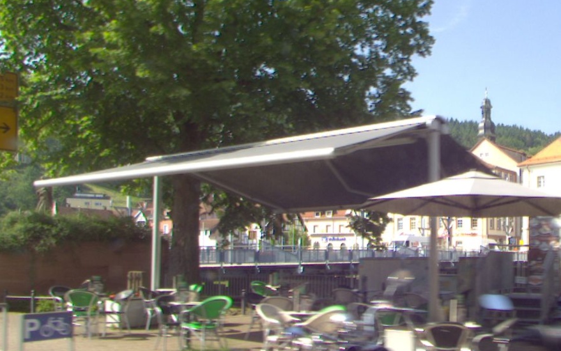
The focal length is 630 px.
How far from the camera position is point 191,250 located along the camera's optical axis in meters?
16.7

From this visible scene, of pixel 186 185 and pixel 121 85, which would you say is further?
pixel 186 185

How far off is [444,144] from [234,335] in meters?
5.24

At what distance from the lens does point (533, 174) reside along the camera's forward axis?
66359mm

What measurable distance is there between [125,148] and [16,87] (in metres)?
3.11

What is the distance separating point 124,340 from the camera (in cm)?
1095

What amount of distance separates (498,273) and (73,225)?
11.3m

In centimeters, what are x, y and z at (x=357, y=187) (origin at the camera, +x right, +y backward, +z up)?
(160, -1283, -22)

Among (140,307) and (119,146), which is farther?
(119,146)

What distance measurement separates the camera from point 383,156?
10968 mm

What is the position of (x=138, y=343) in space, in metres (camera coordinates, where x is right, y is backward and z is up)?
(-2.25, -10.62, -2.63)

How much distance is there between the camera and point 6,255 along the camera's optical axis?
16.7m

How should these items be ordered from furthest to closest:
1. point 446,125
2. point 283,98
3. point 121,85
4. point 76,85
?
point 76,85
point 283,98
point 121,85
point 446,125

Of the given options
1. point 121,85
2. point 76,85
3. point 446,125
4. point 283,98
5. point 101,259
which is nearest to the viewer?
point 446,125

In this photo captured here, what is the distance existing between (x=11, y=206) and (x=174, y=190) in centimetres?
436

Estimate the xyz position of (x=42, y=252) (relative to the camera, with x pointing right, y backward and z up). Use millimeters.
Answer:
(-5878, -17285, -1947)

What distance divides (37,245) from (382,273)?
29.1ft

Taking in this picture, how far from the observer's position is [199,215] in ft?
55.8

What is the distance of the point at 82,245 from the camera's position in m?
18.0

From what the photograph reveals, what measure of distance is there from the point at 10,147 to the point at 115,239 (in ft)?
11.2

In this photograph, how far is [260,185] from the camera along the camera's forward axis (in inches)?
557

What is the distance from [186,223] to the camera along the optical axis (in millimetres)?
16810

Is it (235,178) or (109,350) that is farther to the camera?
(235,178)
